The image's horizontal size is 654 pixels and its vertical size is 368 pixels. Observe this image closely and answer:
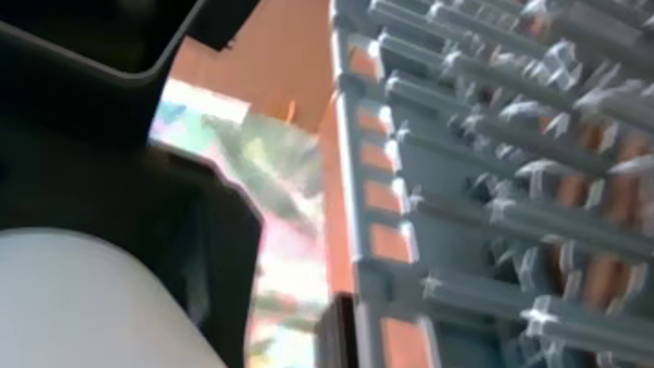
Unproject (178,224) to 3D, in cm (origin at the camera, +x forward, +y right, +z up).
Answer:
(15.6, -3.9, -1.1)

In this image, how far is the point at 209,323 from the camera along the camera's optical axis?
0.138 m

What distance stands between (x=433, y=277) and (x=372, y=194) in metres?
0.122

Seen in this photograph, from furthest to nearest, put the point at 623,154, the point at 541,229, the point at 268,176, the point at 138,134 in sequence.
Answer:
the point at 268,176, the point at 623,154, the point at 541,229, the point at 138,134

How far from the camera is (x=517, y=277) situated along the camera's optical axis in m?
0.332

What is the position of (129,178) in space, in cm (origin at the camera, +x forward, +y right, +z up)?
(15.1, -5.0, 0.1)

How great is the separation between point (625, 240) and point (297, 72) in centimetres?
61.0

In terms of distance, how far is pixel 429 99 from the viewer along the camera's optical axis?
0.378m

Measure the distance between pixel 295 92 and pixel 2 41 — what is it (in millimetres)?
702

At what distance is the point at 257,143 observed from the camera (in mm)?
883

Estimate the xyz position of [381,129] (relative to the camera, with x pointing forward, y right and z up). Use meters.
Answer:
(0.427, 0.039, 0.038)

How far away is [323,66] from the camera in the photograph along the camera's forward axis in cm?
79.8

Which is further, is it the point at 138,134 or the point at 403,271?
the point at 403,271

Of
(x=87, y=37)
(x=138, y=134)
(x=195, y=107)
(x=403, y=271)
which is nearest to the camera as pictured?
(x=87, y=37)

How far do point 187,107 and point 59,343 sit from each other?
0.784 meters

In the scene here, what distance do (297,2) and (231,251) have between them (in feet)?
2.075

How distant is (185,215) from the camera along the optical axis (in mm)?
156

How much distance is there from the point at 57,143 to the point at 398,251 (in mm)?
231

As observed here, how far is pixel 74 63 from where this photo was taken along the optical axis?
0.132 meters

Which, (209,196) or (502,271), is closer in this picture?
(209,196)

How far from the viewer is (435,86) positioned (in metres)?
0.384

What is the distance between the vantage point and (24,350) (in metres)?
0.072

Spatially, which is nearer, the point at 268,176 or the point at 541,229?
the point at 541,229
